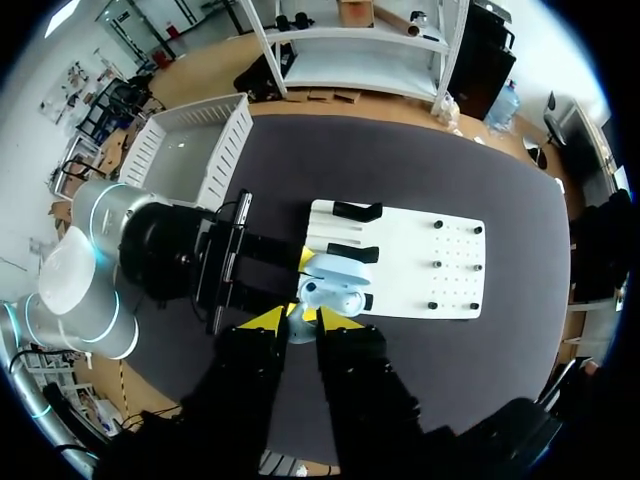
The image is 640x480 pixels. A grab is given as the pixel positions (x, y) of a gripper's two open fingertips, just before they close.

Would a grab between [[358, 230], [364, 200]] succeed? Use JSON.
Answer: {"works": true}

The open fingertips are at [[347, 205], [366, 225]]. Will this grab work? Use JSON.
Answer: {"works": false, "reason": "too_narrow"}

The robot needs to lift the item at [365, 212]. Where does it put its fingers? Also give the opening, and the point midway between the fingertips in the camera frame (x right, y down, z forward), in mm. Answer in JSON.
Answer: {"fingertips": [[355, 228], [357, 202]], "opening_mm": 40, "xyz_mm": [70, -26, 298]}

